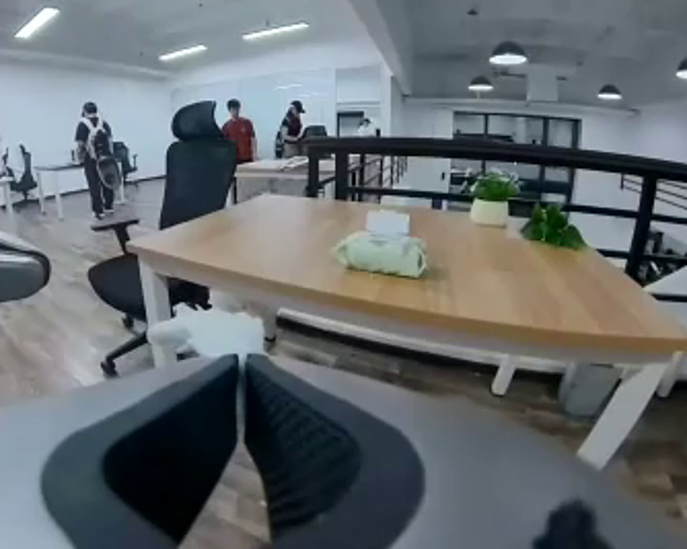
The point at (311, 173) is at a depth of 1.49 m.
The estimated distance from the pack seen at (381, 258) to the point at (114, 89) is 6.58 m.
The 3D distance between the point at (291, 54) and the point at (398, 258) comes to 6.16 m.
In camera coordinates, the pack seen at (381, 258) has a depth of 0.64 m.
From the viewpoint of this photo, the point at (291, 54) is 5.05 m away.
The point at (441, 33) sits 4.63 m from the camera.
